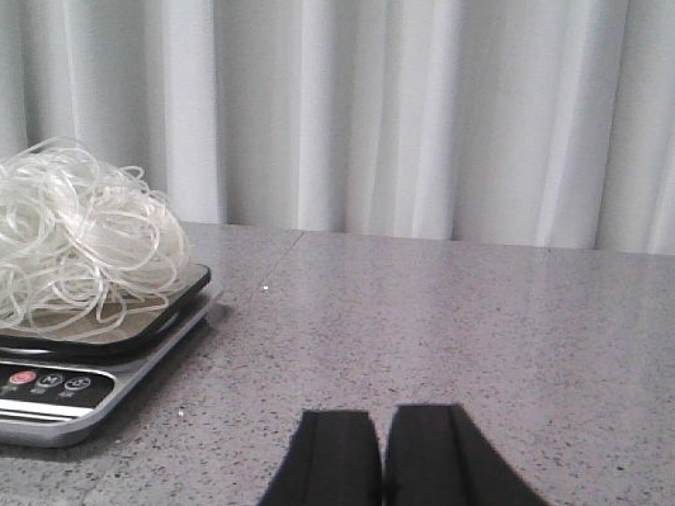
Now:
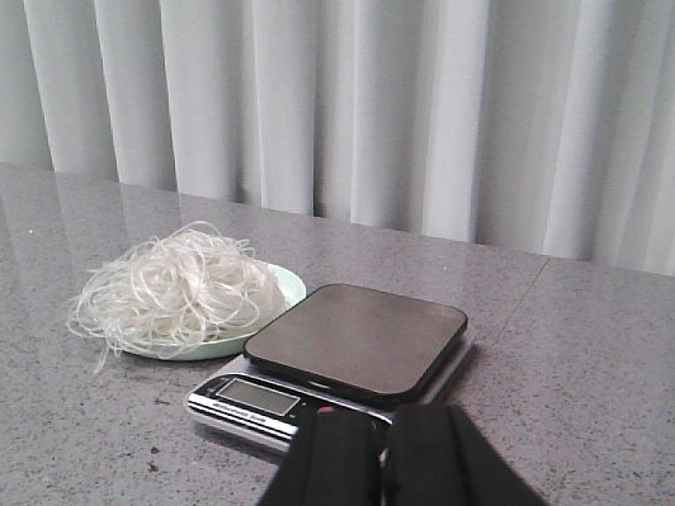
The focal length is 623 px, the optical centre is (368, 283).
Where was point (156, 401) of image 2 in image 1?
out of view
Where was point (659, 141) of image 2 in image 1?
[390, 111]
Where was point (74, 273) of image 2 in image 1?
out of view
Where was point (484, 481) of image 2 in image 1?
on the gripper
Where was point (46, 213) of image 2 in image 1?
out of view
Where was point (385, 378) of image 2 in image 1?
[105, 331]
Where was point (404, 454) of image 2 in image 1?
on the gripper
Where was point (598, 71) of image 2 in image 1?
[327, 41]
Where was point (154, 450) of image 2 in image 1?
out of view
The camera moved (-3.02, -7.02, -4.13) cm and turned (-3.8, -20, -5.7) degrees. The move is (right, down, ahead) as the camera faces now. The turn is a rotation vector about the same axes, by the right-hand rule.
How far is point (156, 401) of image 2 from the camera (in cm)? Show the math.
In image 1: out of view, so can't triangulate
Depth ≈ 45.4 cm
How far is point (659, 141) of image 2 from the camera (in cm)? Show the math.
In image 1: (390, 111)
Lens distortion: small
With the camera's turn undone = (390, 111) rotated by (3.8, 20, 5.7) degrees = (645, 64)
Shift in y = 64 − 141 = -77 px
Pixels from centre = 64 − 283 = -219 px
Depth = (focal length × move down − pixels from centre × move ahead) / shift = (623 × (-7.02) − (-219) × (-4.13)) / (-77) = (-4373.46 − 904.47) / (-77) = -5277.93 / (-77) = 68.5 cm
